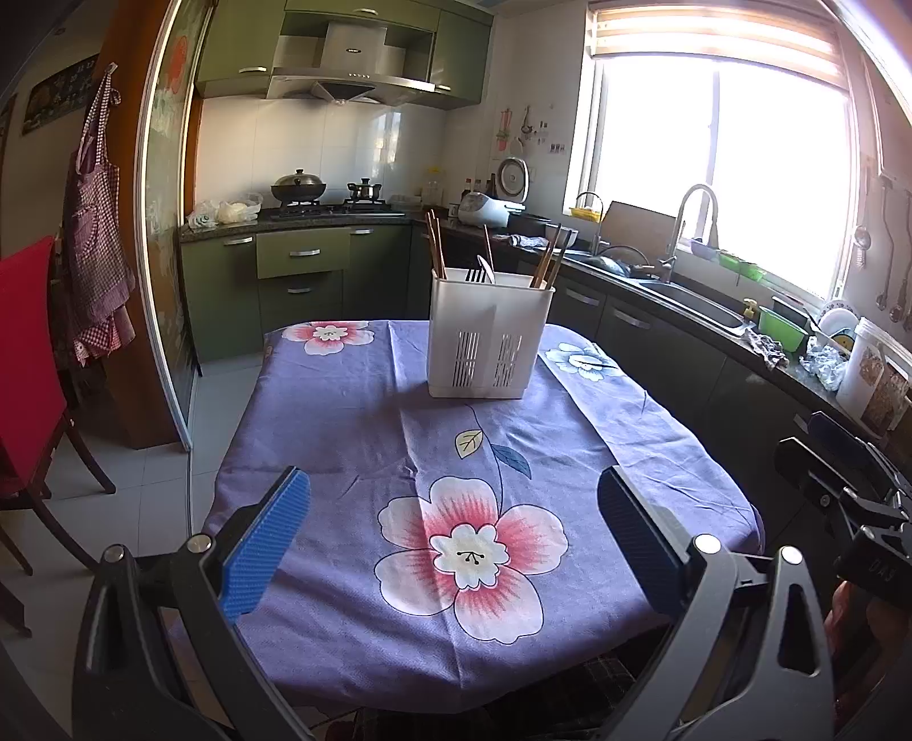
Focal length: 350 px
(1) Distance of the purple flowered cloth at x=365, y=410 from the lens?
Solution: 41.5 cm.
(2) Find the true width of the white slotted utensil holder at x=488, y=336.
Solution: 13.9 cm.
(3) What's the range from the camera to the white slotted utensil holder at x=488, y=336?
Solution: 41.8 cm.
